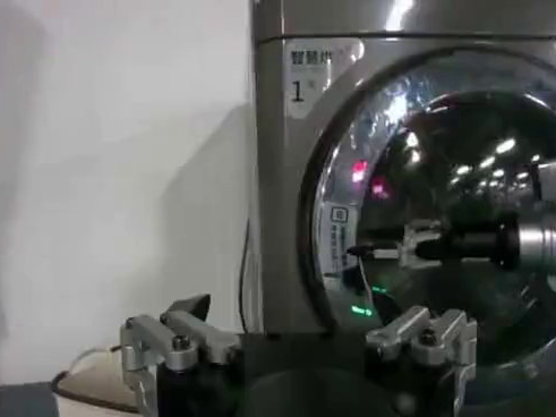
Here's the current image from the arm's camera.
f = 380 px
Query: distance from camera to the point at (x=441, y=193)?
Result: Close to 25.3 inches.
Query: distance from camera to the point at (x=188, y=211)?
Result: Close to 55.7 inches.
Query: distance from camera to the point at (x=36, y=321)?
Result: Close to 53.0 inches.
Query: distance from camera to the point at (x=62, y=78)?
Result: Close to 55.0 inches.
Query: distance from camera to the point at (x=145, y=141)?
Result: Close to 55.6 inches.
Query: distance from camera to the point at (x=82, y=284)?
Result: Close to 53.8 inches.
